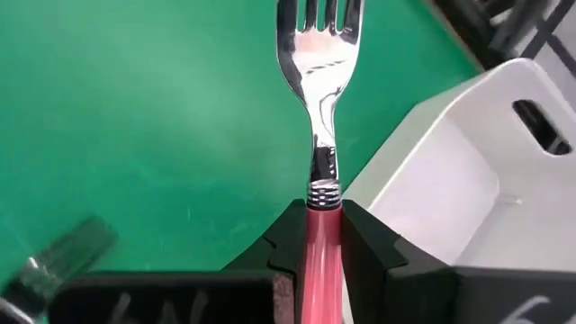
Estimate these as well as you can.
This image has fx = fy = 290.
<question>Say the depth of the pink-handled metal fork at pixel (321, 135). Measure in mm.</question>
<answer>95 mm</answer>
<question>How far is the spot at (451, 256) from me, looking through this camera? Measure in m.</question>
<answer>0.250 m</answer>
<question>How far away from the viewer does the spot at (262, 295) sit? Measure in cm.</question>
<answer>3.4 cm</answer>
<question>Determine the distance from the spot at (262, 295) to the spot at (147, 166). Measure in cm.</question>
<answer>18.3 cm</answer>
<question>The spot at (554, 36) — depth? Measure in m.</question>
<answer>0.266 m</answer>
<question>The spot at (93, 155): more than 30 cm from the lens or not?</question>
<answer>No</answer>
